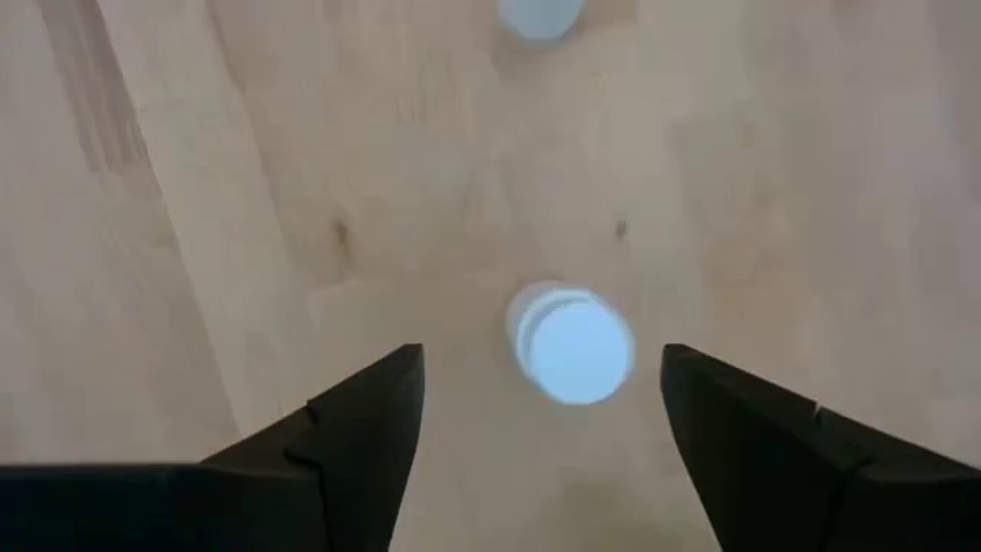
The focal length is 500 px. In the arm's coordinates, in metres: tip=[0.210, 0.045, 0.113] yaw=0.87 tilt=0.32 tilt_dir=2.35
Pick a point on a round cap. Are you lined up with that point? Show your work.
Round cap: at (580, 338)
Spot straight below the gripper: (509, 308)
Gap right in the image ≈ 0.019 m
Gap up in the image ≈ -0.004 m
Image right, in the arm's axes = (cos(yaw), sin(yaw)) = (cos(0.87), sin(0.87)) = (0.645, 0.764)
Image up, in the arm's axes = (-sin(yaw), cos(yaw)) = (-0.764, 0.645)
Move = gap right × image right + gap up × image up = 0.019 × (0.645, 0.764) + (-0.004) × (-0.764, 0.645) = (0.015, 0.012) m
Goal = tip + move = (0.210, 0.045) + (0.015, 0.012) = (0.225, 0.057) m
Distance to move = √(0.015² + 0.012²) = 0.019 m
Lined up (within 0.02 m)? 0.019 < 0.02, so yes
